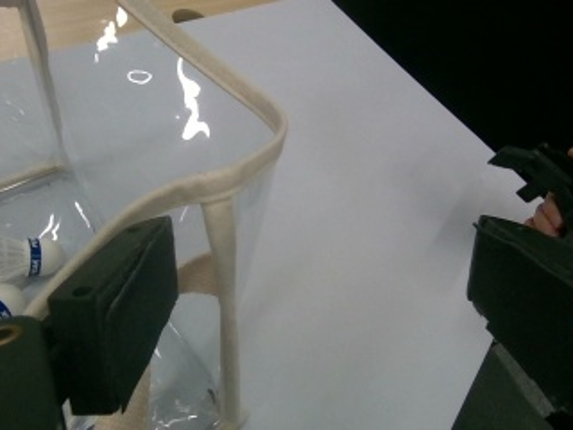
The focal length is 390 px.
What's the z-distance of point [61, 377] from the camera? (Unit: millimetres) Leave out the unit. 64
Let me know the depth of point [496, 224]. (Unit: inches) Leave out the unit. 3.4
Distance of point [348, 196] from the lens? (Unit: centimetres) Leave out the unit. 42.4
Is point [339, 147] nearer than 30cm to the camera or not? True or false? false
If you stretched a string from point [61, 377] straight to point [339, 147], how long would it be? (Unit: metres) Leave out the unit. 0.421
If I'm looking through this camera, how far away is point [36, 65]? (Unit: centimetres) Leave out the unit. 22.1
